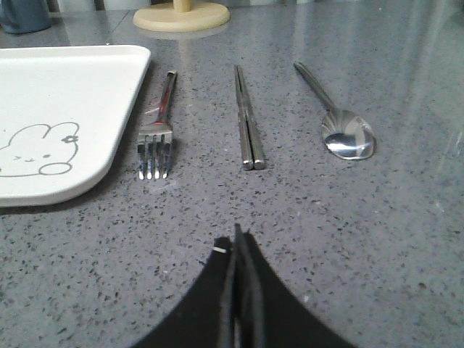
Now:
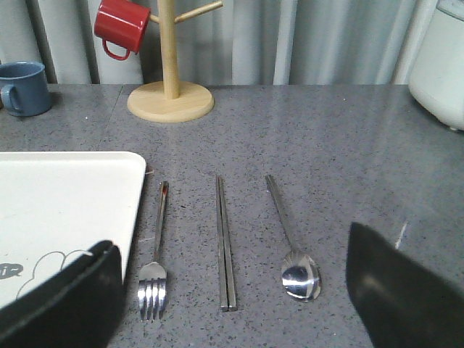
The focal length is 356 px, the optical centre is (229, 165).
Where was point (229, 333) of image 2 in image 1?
[256, 189]
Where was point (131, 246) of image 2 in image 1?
[130, 117]
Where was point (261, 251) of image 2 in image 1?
[293, 120]
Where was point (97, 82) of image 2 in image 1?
[102, 9]
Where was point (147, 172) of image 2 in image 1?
[153, 65]
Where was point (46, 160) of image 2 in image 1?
[38, 58]
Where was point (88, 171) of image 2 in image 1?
[85, 65]
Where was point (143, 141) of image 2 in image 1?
[150, 44]
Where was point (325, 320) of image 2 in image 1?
[385, 175]
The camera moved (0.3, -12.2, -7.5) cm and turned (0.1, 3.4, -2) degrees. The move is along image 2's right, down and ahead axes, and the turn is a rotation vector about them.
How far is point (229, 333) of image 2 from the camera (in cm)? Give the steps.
Match in image 1: (256, 189)
Lens distortion: small
With the camera's turn undone = (256, 189) rotated by (-0.1, -3.4, 2) degrees = (234, 190)
Shift in y = 190 - 333 = -143 px
Pixels from centre = 190 - 165 = 25 px
Depth = (focal length * move down - pixels from centre * move ahead) / shift = (356 * (-12.2) - 25 * (-7.5)) / (-143) = (-4343.2 - (-187.5)) / (-143) = -4155.7 / (-143) = 29.1 cm
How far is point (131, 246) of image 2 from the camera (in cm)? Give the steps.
Match in image 1: (130, 117)
Lens distortion: small
With the camera's turn undone = (130, 117) rotated by (-0.1, -3.4, 2) degrees = (109, 113)
Shift in y = 113 - 246 = -133 px
Pixels from centre = 113 - 165 = -52 px
Depth = (focal length * move down - pixels from centre * move ahead) / shift = (356 * (-12.2) - (-52) * (-7.5)) / (-133) = (-4343.2 - 390) / (-133) = -4733.2 / (-133) = 35.6 cm
